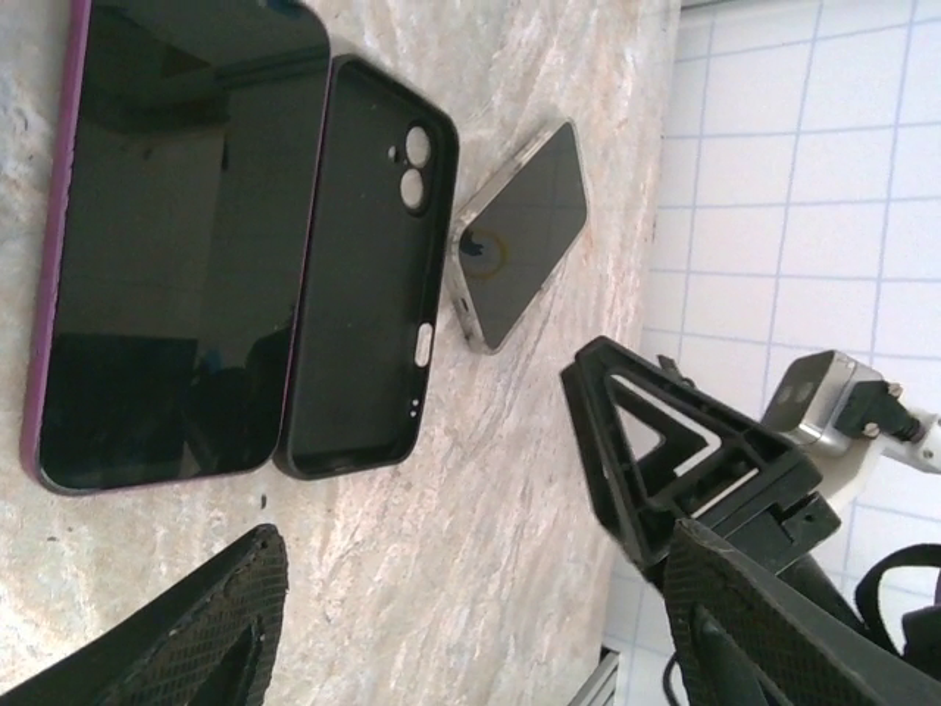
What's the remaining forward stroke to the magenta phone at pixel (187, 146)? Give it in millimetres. Close to 90 millimetres.
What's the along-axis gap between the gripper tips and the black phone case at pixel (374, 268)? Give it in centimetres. 14.8 centimetres from the fingertips.
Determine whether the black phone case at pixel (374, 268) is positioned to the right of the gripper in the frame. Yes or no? no
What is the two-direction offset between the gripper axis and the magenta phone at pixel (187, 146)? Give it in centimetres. Move the gripper 7.6 centimetres to the left and 5.3 centimetres up.
